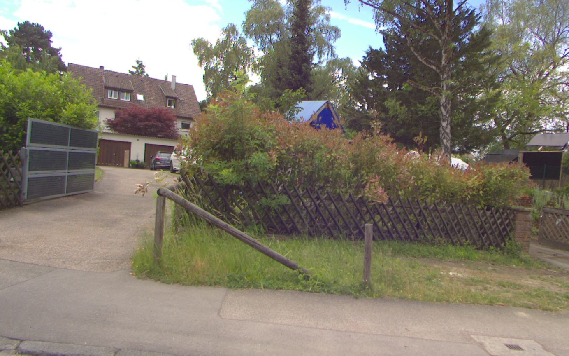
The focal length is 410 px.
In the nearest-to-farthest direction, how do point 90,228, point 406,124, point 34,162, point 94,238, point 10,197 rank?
point 94,238 → point 90,228 → point 10,197 → point 34,162 → point 406,124

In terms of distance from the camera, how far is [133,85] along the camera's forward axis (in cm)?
5329

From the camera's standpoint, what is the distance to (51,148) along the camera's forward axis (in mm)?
10001

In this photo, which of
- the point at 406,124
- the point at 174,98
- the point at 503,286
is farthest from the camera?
the point at 174,98

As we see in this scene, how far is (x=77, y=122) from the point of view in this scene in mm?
11184

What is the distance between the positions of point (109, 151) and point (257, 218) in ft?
103

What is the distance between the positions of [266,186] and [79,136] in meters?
6.32

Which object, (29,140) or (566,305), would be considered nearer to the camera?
(566,305)

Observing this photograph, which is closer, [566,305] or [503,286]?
[566,305]

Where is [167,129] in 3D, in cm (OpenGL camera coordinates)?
(-1221, 482, -4462)

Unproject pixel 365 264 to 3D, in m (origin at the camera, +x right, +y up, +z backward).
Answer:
(1.25, -1.29, -6.11)

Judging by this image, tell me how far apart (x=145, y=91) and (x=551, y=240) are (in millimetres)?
50274

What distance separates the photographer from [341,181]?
833cm

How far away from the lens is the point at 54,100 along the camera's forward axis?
10662 millimetres

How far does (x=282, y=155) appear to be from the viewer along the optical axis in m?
7.53

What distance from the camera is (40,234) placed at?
662 centimetres

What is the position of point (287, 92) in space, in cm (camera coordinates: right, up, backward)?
(8, 178, -890)

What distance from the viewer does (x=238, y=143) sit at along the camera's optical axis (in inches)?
284

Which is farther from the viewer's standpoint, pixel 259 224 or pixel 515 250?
pixel 515 250

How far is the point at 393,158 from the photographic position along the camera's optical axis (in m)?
7.95

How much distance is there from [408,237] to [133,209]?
647cm

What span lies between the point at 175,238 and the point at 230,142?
200cm

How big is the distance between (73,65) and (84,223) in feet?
167
